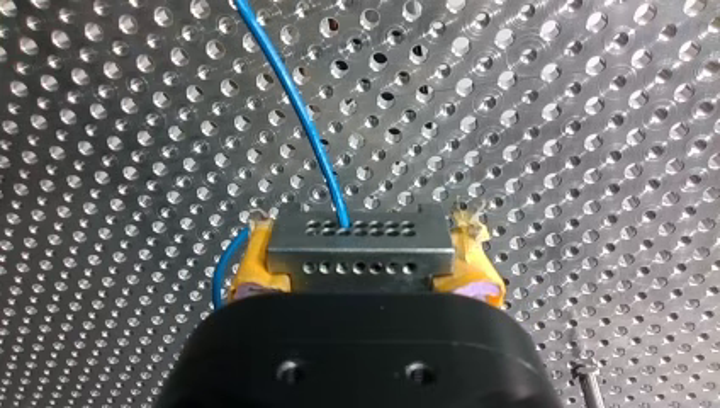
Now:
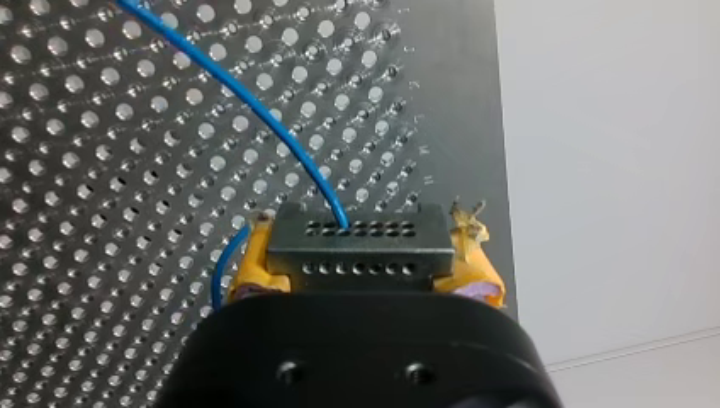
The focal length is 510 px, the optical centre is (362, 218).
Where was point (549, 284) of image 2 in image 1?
out of view
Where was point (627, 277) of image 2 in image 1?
out of view
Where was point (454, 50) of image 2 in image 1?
out of view
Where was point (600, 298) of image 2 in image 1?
out of view
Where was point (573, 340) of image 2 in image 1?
out of view
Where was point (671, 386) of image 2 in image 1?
out of view
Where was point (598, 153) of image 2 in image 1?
out of view
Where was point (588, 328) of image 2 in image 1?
out of view
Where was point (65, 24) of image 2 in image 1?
out of view
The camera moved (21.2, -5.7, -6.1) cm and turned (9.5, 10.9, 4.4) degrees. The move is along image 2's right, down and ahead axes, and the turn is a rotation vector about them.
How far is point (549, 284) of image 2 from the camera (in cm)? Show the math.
Match in image 1: out of view, so can't triangulate
Depth ~ 72.0 cm
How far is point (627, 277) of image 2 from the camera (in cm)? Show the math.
Match in image 1: out of view, so can't triangulate
Depth ~ 74.9 cm
